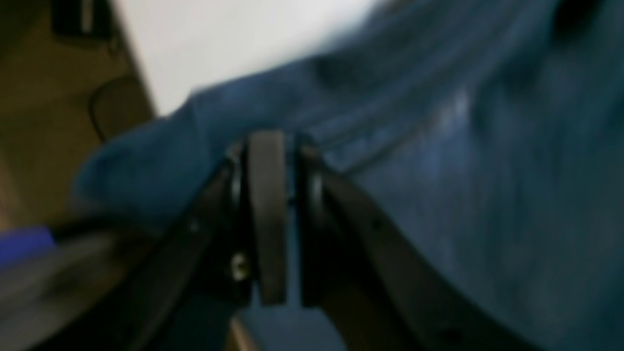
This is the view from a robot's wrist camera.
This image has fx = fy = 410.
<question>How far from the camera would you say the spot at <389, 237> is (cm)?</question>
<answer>7.6 centimetres from the camera.</answer>
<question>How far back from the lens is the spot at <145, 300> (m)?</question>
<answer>Roughly 0.061 metres.</answer>
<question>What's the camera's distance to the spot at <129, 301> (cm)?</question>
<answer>6.0 centimetres.</answer>
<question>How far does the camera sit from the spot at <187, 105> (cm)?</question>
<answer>Roughly 13.9 centimetres.</answer>
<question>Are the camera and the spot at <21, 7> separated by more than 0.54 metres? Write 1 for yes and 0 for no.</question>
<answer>1</answer>
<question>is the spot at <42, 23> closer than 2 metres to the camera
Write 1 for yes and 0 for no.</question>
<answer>1</answer>
